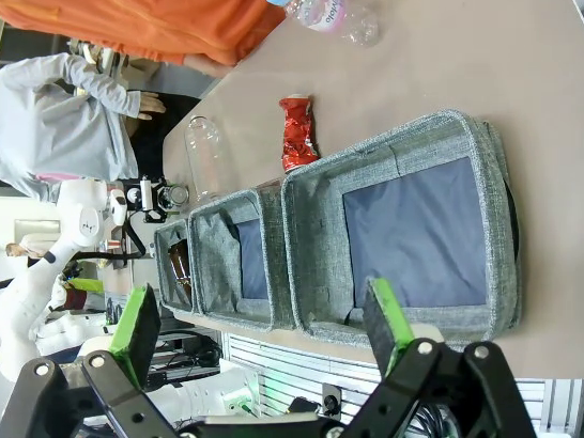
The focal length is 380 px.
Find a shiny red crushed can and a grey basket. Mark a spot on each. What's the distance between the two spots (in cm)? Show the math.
Shiny red crushed can: pixel (298, 149), depth ≈ 59.2 cm
Grey basket: pixel (441, 138), depth ≈ 38.5 cm
Offset across the image ≈ 13.5 cm
Depth offset = 59.2 − 38.5 = 20.7 cm
Total distance = √(offset across the image² + depth offset²) = √(13.5² + 20.7²) = 24.7 cm
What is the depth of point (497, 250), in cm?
27.3
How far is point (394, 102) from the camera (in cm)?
46.9
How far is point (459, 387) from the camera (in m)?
0.09
